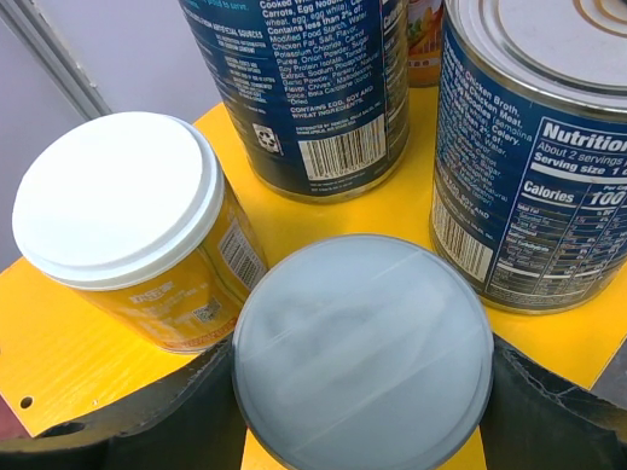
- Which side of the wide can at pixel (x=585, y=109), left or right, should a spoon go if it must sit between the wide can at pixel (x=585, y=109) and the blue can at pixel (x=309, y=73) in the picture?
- left
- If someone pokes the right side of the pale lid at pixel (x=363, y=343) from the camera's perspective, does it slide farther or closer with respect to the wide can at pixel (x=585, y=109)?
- farther
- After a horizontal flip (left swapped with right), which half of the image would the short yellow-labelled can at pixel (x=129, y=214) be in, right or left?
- right
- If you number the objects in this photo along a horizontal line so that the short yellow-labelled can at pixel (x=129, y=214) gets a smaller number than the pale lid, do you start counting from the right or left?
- left
